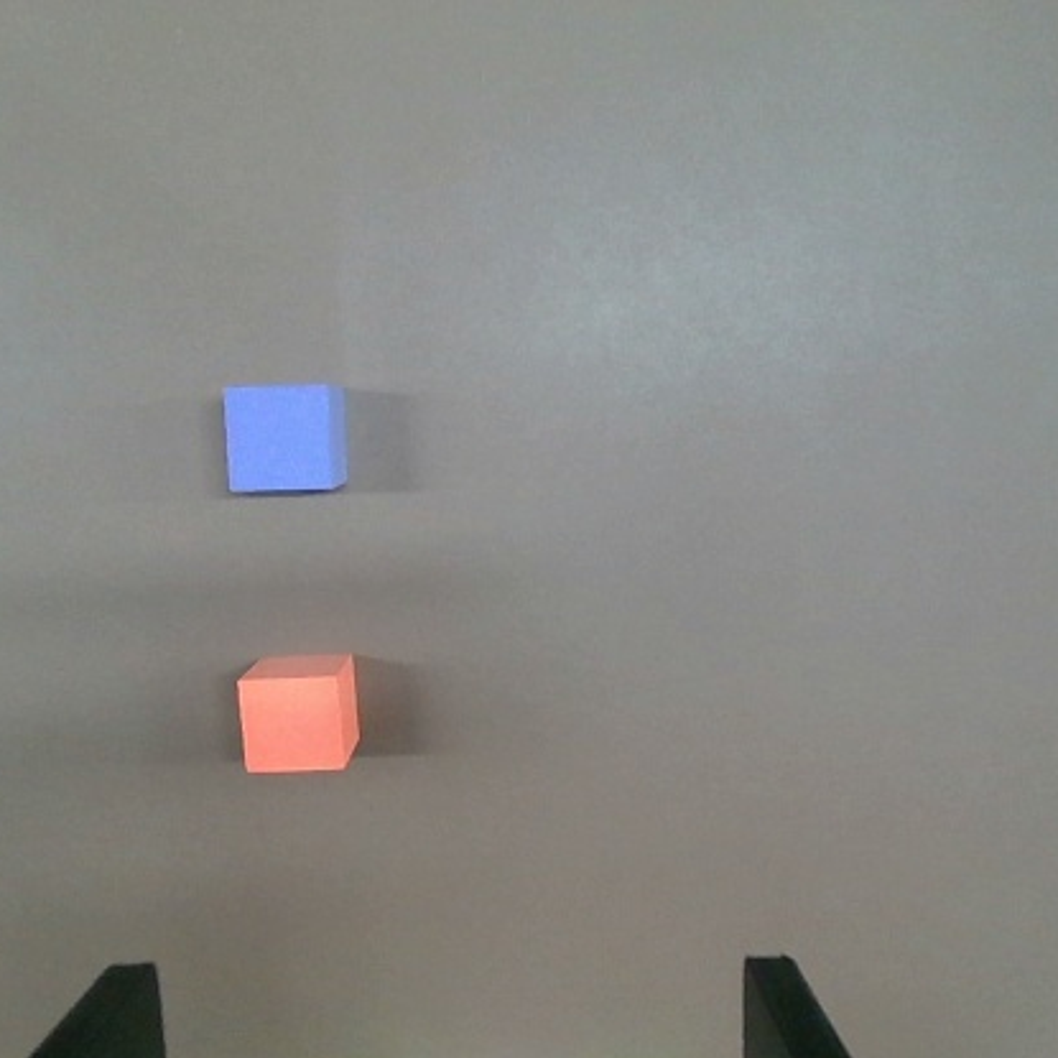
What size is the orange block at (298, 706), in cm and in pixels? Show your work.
Actual size ≈ 7.2 cm
Edge pixels: (298, 656), (298, 771)
Size in pixels = 771 − 656 = 115 px
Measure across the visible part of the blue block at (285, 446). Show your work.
Actual size ≈ 5.9 cm
Edge pixels: (285, 386), (285, 490)
Size in pixels = 490 − 386 = 104 px
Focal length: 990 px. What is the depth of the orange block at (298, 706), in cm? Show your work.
Depth = focal length × actual size / size in pixels = 990 × 7.2 / 115 = 62.0 cm
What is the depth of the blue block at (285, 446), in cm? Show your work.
Depth = focal length × actual size / size in pixels = 990 × 5.9 / 104 = 56.2 cm
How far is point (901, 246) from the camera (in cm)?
60.0
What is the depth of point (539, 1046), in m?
0.720
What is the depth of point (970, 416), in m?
0.622
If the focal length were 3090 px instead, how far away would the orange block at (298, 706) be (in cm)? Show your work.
Depth = focal length × actual size / size in pixels = 3090 × 7.2 / 115 = 193.5 cm
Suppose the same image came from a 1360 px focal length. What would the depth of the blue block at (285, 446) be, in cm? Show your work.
Depth = focal length × actual size / size in pixels = 1360 × 5.9 / 104 = 77.2 cm
